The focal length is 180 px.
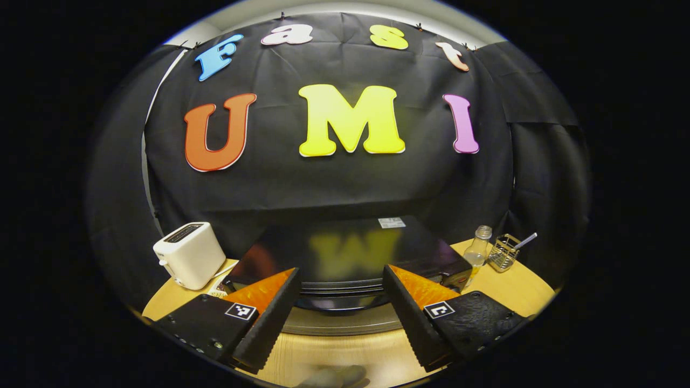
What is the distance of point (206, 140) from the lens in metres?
0.45

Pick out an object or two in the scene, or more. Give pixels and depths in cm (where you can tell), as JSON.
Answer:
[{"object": "white toaster", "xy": [188, 255]}, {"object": "black electric oven", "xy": [345, 245], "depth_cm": 26.0}]

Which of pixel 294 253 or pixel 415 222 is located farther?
pixel 415 222

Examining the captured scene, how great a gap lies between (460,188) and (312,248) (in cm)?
64.7

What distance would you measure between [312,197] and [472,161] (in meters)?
0.68

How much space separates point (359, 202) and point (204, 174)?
575mm

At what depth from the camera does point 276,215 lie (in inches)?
21.05

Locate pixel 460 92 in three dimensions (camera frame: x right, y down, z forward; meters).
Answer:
(0.541, -0.552, 0.513)

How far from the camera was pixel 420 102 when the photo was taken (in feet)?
1.69

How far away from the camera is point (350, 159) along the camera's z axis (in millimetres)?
550

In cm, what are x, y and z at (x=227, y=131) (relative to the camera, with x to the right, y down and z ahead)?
(-40.8, -26.5, 46.0)

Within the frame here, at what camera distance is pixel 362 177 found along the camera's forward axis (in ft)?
1.85

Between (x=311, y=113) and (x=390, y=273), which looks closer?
(x=390, y=273)

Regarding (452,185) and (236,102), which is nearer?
(236,102)

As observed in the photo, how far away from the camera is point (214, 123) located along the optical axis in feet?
1.44

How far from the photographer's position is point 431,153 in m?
0.55

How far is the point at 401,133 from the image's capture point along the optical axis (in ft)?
1.79

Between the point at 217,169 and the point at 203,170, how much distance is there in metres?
0.07
